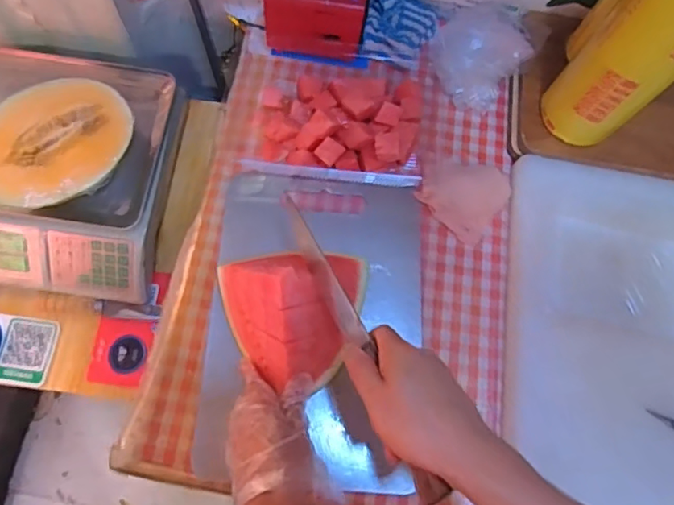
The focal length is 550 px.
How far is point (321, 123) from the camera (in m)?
0.667
